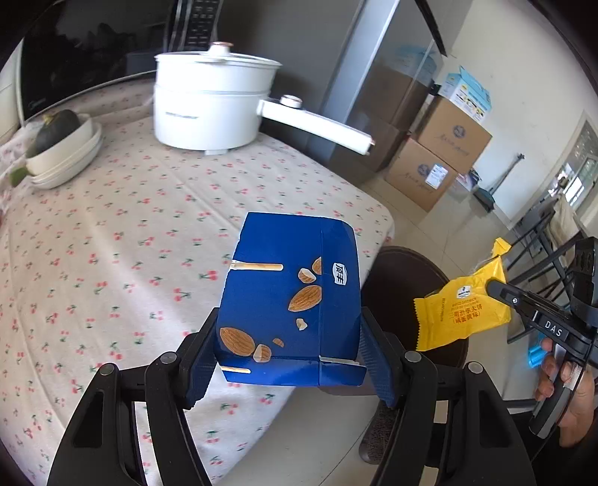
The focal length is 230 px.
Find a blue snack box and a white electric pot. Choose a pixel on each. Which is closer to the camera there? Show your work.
Blue snack box: pixel (314, 350), depth ≈ 9.0 cm
White electric pot: pixel (210, 97), depth ≈ 27.7 cm
Depths: 9.0 < 27.7
Closer: blue snack box
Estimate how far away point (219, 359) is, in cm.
8.9
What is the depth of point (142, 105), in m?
0.37
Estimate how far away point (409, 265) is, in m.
0.41
